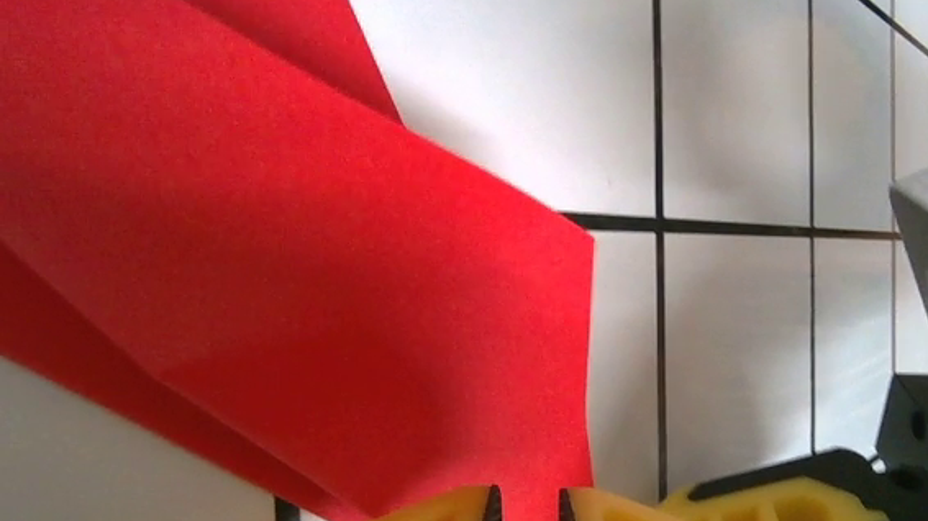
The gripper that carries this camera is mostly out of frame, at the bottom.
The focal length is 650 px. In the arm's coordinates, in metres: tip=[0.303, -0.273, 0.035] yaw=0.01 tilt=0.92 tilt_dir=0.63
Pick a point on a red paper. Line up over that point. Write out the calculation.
Red paper: at (297, 261)
Where the gripper would land: (425, 482)
Offset right in the picture ≈ -0.024 m
Offset up in the picture ≈ 0.037 m
Picture right, in the arm's axes = (cos(yaw), sin(yaw)) = (cos(0.01), sin(0.01)) = (1.000, 0.010)
Picture up, in the arm's axes = (-sin(yaw), cos(yaw)) = (-0.010, 1.000)
Move = offset right × picture right + offset up × picture up = -0.024 × (1.000, 0.010) + 0.037 × (-0.010, 1.000) = (-0.024, 0.037) m
Goal = tip + move = (0.303, -0.273) + (-0.024, 0.037) = (0.279, -0.236) m
Distance to move = √((-0.024)² + 0.037²) = 0.044 m
Already lined up (within 0.02 m)? 0.044 ≥ 0.02, so no
